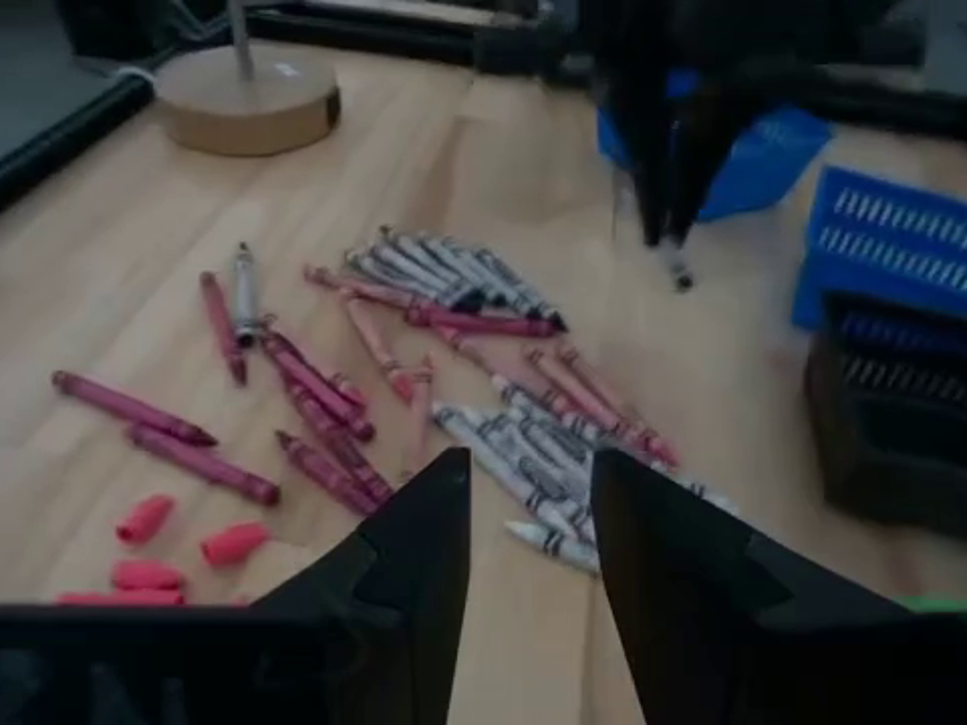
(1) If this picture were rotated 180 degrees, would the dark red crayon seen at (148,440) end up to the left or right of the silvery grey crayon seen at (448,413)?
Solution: right
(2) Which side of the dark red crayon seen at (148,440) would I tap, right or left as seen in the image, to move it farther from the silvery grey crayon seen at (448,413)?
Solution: right
